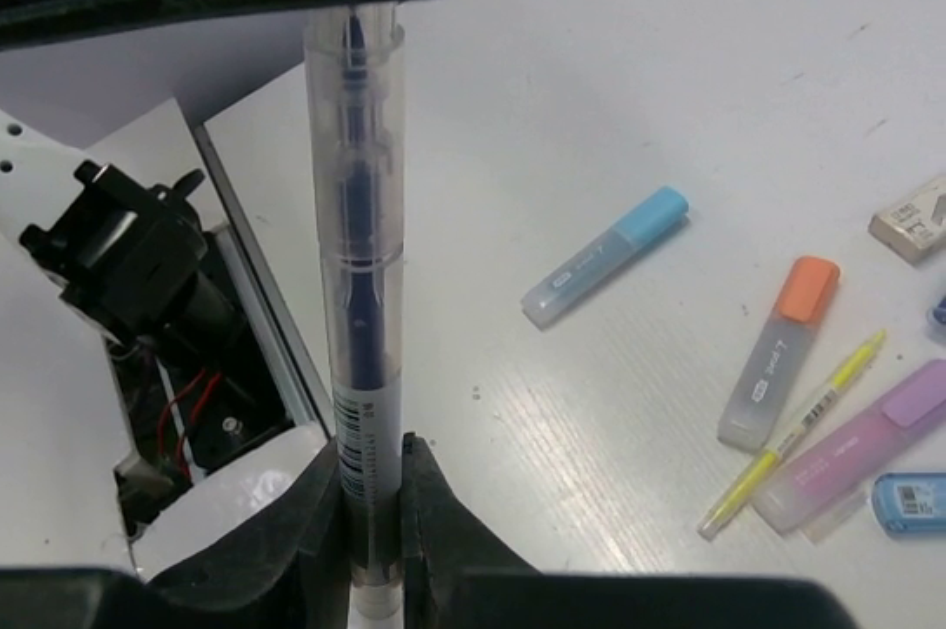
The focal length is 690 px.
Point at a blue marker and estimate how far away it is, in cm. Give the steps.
Position in the image: (661, 212)
Edge pixels: (529, 315), (682, 198)
Apparent size = √((682 - 529)² + (315 - 198)²) = 193 px
Actual size ≈ 11.7 cm
Distance = focal length · actual size / apparent size = 690 · 11.7 / 193 = 41.8 cm
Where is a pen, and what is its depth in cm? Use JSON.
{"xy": [851, 369], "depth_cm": 34.7}
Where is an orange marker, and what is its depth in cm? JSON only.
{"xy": [759, 397], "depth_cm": 34.9}
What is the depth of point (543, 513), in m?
0.368
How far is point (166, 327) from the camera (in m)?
0.433
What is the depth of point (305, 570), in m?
0.081
